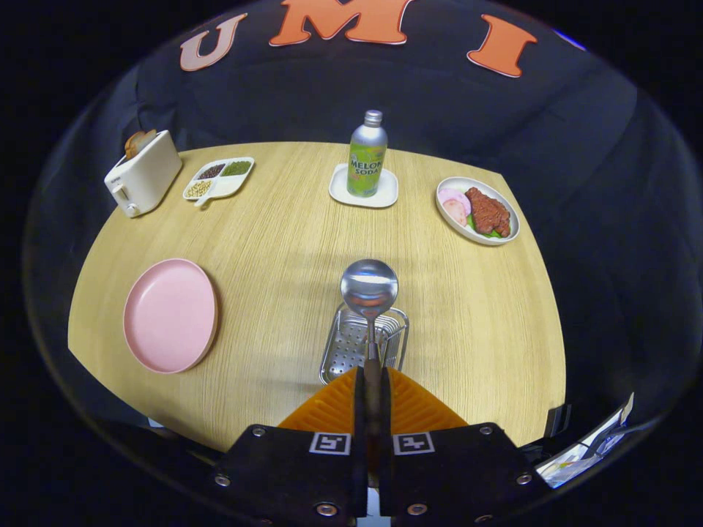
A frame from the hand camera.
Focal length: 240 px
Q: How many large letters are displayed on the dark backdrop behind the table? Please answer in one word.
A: Three
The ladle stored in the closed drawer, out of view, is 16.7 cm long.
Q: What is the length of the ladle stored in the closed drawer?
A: The ladle stored in the closed drawer is 16.7 cm long.
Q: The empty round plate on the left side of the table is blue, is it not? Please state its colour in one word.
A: Pink
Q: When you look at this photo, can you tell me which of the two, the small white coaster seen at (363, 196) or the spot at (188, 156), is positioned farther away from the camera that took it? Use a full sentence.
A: Of the small white coaster seen at (363, 196) and the spot at (188, 156), the camera is farther from the spot at (188, 156).
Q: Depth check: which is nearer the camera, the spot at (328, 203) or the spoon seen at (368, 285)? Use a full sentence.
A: In this photo, of the spot at (328, 203) and the spoon seen at (368, 285), the one closer to the camera is the spoon seen at (368, 285).
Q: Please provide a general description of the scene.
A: A gripper holds a metal spoon above a metal basket on a light wooden table. Around it are a toaster, a divided dish of small food items, a bottle of melon soda on a small dish, a bowl of food and an empty round plate. Dark fabric surrounds the table, with large letters displayed behind it.
